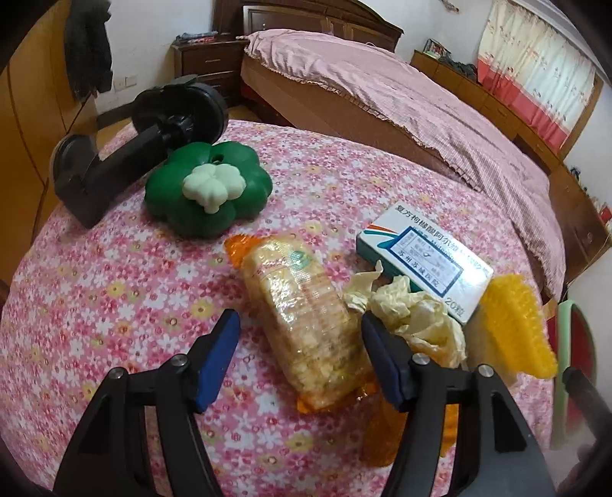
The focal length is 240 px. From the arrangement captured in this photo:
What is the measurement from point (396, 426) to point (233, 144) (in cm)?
20.9

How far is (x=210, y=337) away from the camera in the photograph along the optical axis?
3.51 inches

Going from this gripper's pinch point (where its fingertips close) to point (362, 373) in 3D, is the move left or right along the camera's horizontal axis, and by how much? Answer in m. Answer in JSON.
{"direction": "right", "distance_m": 0.029}

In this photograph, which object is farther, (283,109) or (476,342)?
(283,109)

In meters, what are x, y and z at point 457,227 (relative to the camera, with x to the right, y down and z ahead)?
(0.163, -0.027, 0.209)

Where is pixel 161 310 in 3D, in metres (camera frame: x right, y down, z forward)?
(-0.080, 0.032, 0.113)

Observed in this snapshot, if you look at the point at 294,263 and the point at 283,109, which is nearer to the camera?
the point at 294,263

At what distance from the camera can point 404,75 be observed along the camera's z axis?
3.989ft

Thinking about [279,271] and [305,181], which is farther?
[305,181]

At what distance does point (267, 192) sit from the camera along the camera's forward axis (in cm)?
16.3

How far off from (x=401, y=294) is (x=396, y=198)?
13.2 centimetres

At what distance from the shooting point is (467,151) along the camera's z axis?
0.554 metres

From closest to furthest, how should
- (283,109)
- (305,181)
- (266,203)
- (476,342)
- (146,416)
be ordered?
(146,416) → (476,342) → (266,203) → (305,181) → (283,109)

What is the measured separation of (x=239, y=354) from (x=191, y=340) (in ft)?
0.089

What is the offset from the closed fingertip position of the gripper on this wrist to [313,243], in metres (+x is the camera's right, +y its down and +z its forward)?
(0.007, -0.041, 0.027)

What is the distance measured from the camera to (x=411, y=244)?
0.138 m

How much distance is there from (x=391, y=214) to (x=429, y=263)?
1.75 inches

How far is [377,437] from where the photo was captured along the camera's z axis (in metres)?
0.082

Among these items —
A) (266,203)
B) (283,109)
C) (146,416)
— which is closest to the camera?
(146,416)

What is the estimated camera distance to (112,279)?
0.113 meters

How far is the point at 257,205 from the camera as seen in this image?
0.509ft

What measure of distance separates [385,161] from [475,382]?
23.5 centimetres

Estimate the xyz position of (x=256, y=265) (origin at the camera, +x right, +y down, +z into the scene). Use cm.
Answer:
(-2.2, 0.6, 11.1)

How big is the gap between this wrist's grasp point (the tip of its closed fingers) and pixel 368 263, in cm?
5.9

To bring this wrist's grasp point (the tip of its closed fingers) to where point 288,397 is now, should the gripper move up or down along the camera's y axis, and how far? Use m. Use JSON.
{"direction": "down", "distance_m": 0.038}

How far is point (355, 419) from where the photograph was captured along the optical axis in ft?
0.328

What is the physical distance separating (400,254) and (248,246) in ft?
0.294
